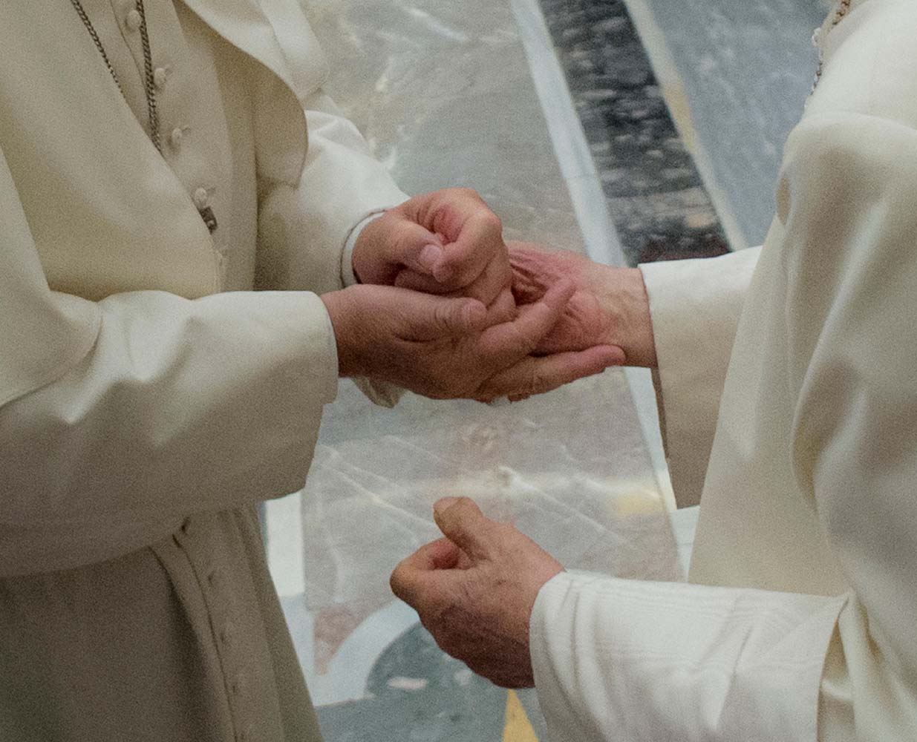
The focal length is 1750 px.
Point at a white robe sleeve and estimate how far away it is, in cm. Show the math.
Position in the image: (693, 354)
Endpoints: (680, 506), (702, 258)
Span in pixels = sqrt((702 - 680)^2 + (506 - 258)^2) = 249 px
Real span: about 16.2 cm
Depth = focal length * real span / span in pixels = 1750 * 16.2 / 249 = 113.9 cm
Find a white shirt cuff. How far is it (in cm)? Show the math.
Position in the image: (350, 247)
Endpoints: (344, 287), (373, 211)
Span in pixels = sqrt((373 - 344)^2 + (287 - 211)^2) = 81 px
Real span: about 5.2 cm
Depth = focal length * real span / span in pixels = 1750 * 5.2 / 81 = 112.3 cm
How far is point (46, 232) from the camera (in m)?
0.950
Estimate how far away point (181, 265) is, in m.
0.996
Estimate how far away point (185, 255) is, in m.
0.995
